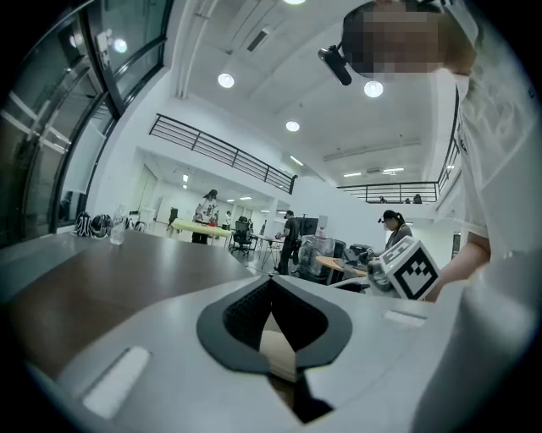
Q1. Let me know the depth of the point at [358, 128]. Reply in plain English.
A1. The distance between the lens and the point at [358, 128] is 4.33 m.

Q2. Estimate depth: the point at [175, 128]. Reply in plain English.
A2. The picture puts the point at [175, 128] at a depth of 3.11 m.

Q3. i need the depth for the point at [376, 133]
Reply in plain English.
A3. The range from the camera to the point at [376, 133] is 4.17 m.

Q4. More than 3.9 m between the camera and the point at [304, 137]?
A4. Yes

